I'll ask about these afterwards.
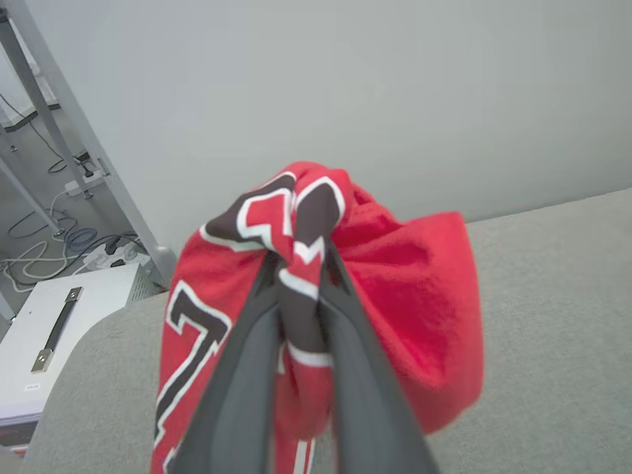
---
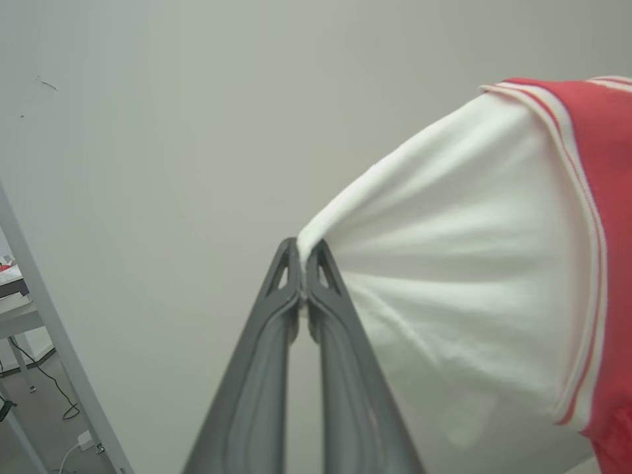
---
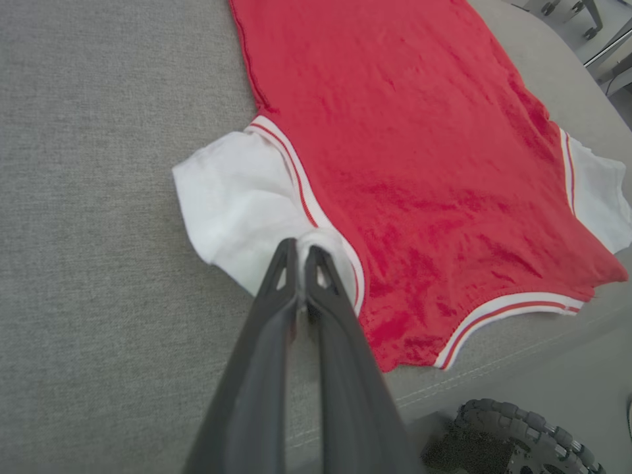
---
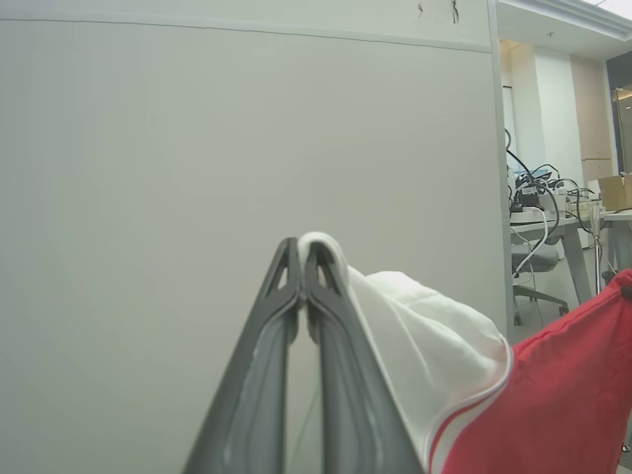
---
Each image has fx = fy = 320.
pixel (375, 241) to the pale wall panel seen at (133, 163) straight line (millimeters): 494
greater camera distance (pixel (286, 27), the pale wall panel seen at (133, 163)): pixel (286, 27)
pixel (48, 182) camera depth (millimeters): 480
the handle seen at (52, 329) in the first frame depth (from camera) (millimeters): 623
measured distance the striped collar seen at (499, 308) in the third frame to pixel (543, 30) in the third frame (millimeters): 550
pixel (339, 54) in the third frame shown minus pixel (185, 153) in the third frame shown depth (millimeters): 82
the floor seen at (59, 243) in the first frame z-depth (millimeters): 1124
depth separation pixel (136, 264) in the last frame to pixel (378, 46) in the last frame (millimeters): 151
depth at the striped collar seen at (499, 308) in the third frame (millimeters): 242
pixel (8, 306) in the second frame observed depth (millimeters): 564
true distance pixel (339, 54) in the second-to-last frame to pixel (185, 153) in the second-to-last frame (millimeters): 161
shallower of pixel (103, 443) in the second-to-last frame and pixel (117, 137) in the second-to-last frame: pixel (103, 443) in the second-to-last frame
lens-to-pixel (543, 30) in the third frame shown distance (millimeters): 536
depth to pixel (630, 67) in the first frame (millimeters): 527
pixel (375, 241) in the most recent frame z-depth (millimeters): 701
